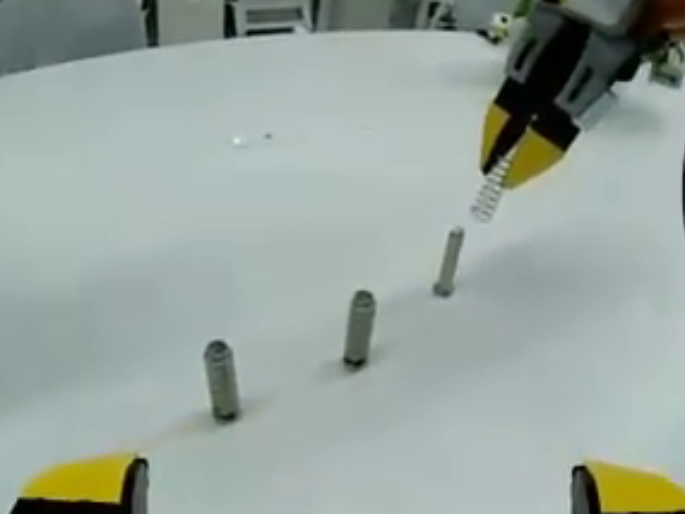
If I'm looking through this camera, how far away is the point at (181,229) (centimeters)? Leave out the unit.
44.6
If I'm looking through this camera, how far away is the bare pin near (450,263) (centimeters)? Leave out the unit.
37.9
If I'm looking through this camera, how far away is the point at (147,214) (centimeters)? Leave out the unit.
46.1
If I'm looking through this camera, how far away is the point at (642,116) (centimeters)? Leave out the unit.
93.2
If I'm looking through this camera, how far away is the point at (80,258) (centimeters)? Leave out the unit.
39.8
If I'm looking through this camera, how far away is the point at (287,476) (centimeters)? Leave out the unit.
25.9
